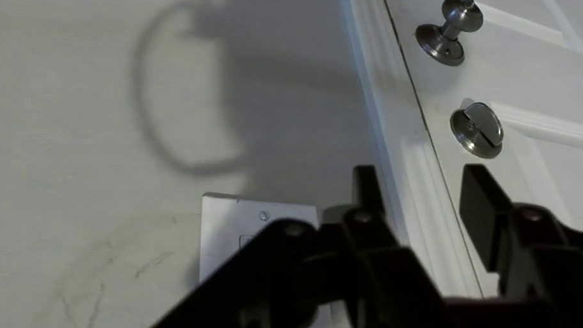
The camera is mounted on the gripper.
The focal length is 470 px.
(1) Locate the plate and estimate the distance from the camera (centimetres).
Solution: (x=224, y=234), 29.9 cm
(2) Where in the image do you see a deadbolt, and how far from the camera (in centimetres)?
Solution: (x=477, y=131), 46.1 cm
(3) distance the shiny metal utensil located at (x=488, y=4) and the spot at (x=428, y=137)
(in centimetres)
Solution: No shiny metal utensil in this image
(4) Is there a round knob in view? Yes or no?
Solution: Yes
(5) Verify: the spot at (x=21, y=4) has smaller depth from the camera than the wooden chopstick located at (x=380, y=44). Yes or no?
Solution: Wooden chopstick not visible
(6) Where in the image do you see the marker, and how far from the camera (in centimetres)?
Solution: Marker not found
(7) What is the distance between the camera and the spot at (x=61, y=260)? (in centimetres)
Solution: 26.1 cm
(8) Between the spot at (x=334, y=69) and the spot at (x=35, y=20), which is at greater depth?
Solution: The spot at (x=334, y=69)
